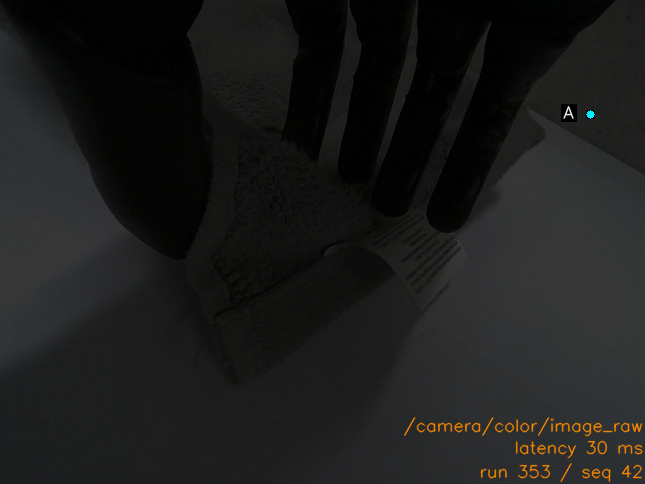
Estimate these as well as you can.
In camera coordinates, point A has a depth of 54 cm.
